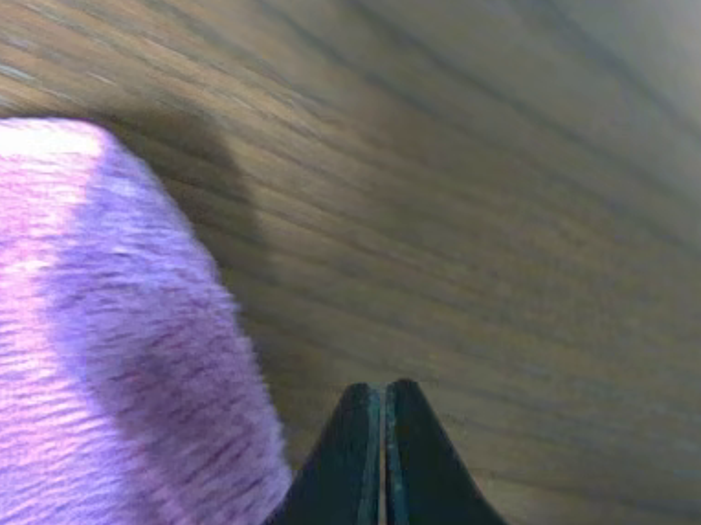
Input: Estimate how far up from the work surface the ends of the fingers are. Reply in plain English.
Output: The tips are 2.5 centimeters up.
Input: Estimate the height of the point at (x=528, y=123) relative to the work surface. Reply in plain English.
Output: It's 0.0 centimeters up.
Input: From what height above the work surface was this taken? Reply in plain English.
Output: The camera is at 11.6 centimeters.
